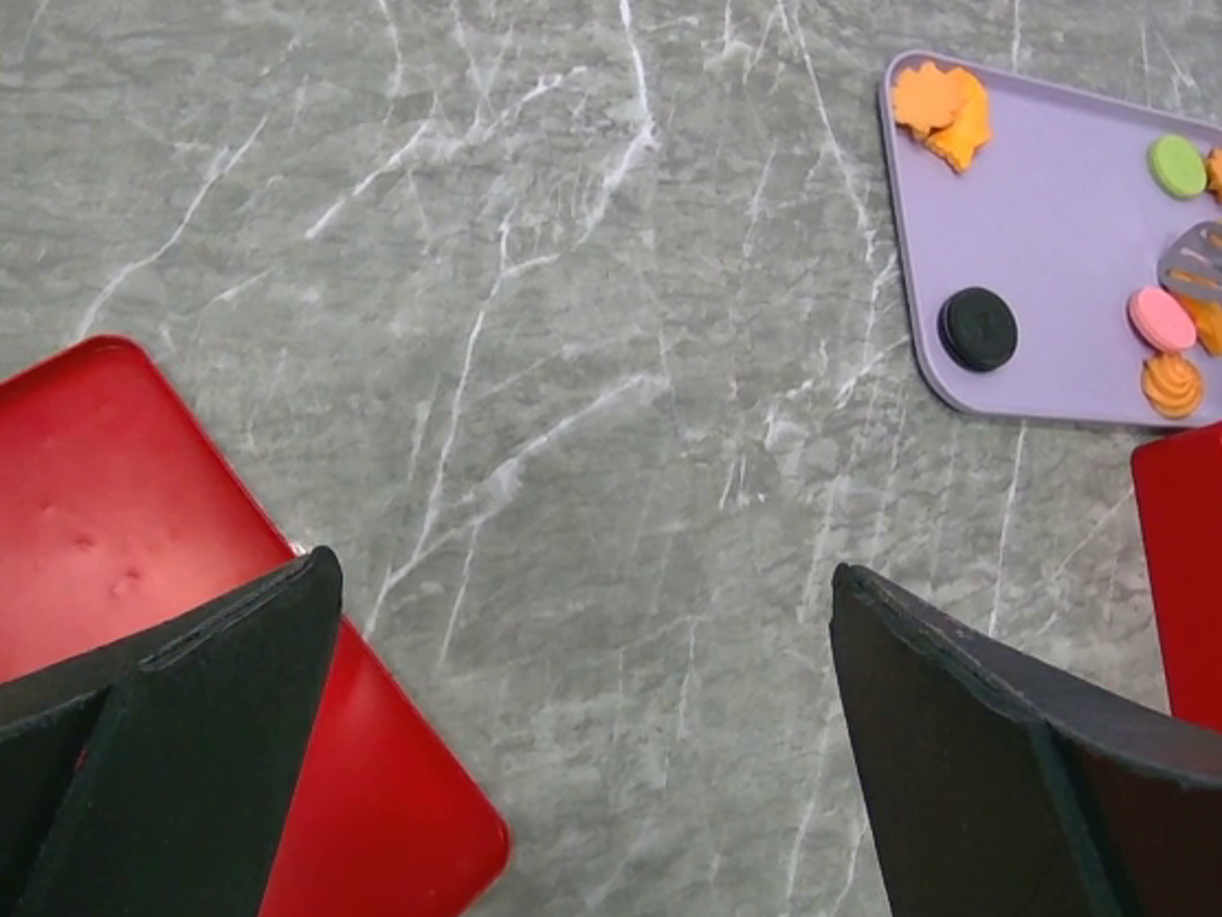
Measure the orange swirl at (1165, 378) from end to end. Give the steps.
Actual size ≈ 4.0 cm
Edges: (1147, 360), (1196, 408)
Size in pixels = √((1196 − 1147)² + (408 − 360)²) = 69 px
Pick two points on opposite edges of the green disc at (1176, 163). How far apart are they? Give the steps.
Actual size ≈ 4.4 cm
Edges: (1163, 136), (1192, 195)
Size in pixels = √((1192 − 1163)² + (195 − 136)²) = 66 px
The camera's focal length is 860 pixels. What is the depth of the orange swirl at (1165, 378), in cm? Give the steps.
Depth = focal length × actual size ÷ size in pixels = 860 × 4.0 ÷ 69 = 49.9 cm
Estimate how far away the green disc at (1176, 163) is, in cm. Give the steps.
Depth = focal length × actual size ÷ size in pixels = 860 × 4.4 ÷ 66 = 57.3 cm
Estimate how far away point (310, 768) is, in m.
0.308
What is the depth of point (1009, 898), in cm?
8.2
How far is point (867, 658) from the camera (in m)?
0.128
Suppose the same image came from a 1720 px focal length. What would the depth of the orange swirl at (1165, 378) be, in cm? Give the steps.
Depth = focal length × actual size ÷ size in pixels = 1720 × 4.0 ÷ 69 = 99.7 cm
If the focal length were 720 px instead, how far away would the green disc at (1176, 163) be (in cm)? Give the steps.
Depth = focal length × actual size ÷ size in pixels = 720 × 4.4 ÷ 66 = 48.0 cm
